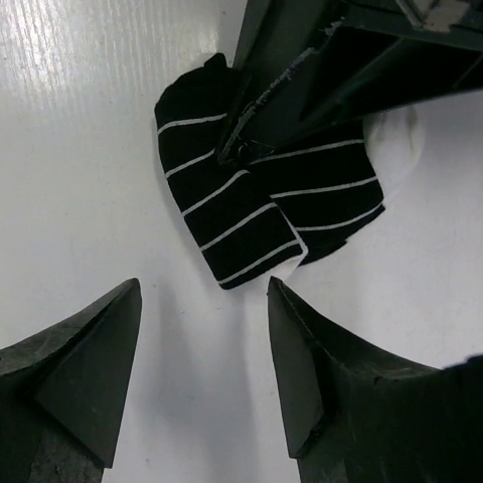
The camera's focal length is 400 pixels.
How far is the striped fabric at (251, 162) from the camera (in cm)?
17.1
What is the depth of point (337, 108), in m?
0.138
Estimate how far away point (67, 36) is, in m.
0.158
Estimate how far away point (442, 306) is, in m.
0.208
